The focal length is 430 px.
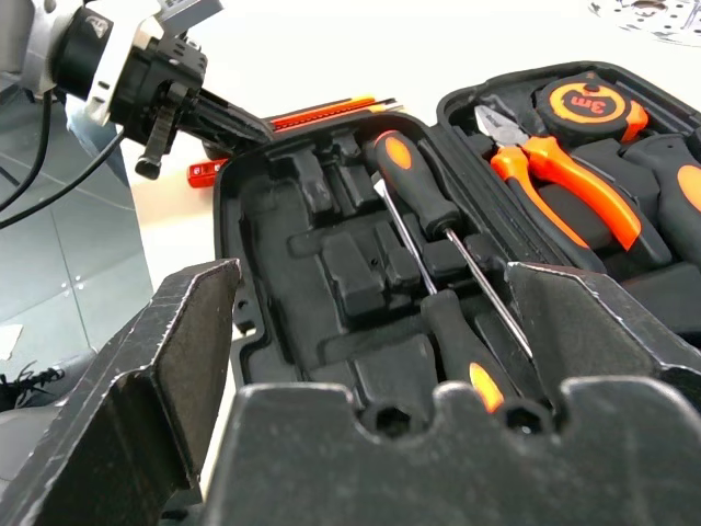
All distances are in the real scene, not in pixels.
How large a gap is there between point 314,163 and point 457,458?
244 mm

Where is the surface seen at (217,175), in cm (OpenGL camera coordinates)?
(-7.5, 5.1, -25.9)

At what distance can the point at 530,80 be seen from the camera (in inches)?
11.75

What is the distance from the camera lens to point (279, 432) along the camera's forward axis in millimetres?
48

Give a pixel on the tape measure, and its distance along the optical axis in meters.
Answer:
(582, 107), 0.272 meters

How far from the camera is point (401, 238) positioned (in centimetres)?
24.0

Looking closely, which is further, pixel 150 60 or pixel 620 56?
pixel 620 56

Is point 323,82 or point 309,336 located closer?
point 309,336

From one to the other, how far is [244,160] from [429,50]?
219mm

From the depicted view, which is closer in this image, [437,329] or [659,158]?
[437,329]

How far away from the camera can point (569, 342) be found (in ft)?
0.252

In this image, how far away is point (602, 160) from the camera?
9.72 inches

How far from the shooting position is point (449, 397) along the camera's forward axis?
52mm

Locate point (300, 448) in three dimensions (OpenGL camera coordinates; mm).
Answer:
(-5, -20, -46)

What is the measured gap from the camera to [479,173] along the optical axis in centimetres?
24.6

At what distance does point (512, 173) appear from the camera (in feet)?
0.804

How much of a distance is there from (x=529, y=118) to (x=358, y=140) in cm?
11.1
